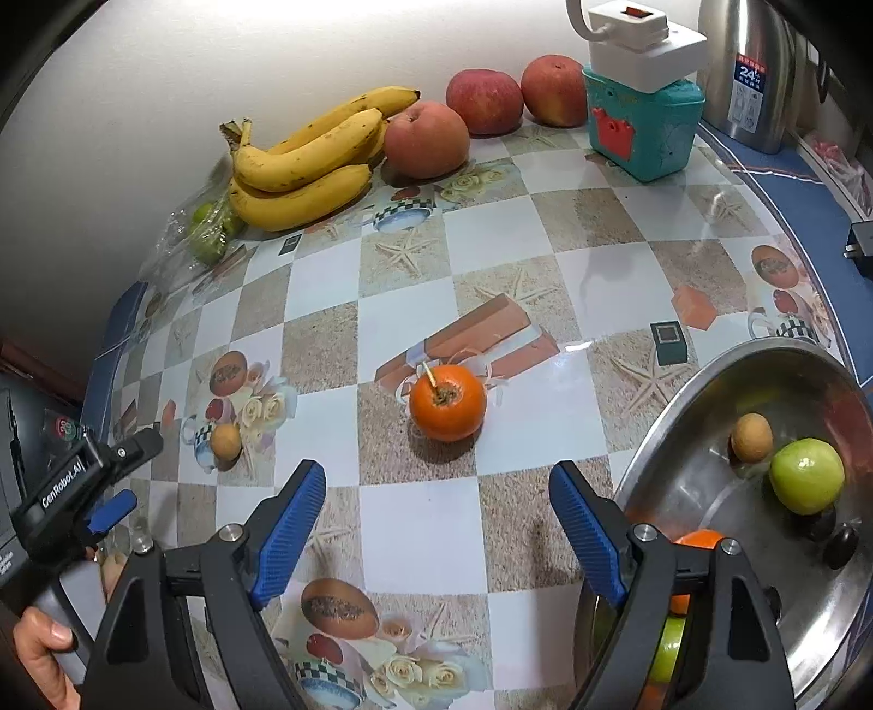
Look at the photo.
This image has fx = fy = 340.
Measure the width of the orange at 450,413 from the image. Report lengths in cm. 3.5 centimeters.
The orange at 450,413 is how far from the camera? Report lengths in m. 0.149 meters.
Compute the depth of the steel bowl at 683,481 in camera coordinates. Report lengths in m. 0.128 meters.
